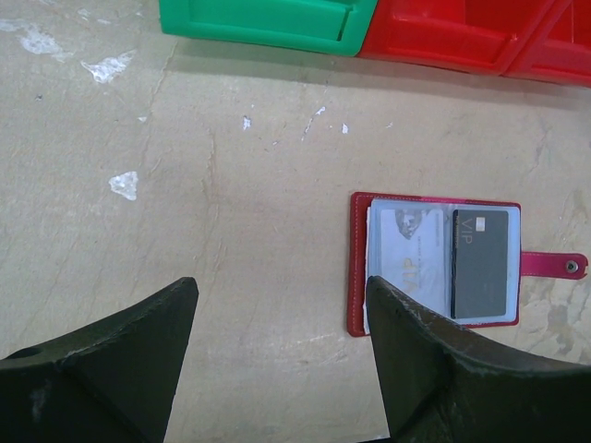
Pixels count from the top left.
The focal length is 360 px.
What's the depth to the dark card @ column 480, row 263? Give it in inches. 11.2 inches
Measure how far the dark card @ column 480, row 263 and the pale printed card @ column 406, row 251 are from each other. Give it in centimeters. 6.9 centimeters
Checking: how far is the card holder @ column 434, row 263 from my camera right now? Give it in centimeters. 27.1 centimeters
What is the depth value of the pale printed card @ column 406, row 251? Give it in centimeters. 26.4 centimeters
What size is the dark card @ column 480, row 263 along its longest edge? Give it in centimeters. 8.5 centimeters
